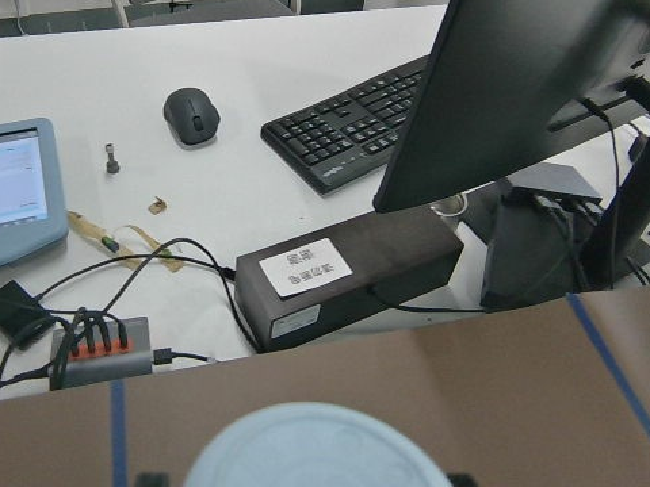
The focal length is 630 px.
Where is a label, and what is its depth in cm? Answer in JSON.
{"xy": [304, 269], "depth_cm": 61.7}
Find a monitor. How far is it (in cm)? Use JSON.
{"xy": [559, 30], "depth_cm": 49.4}
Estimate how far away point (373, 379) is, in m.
0.50
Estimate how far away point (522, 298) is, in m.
0.65
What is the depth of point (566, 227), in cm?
70.4
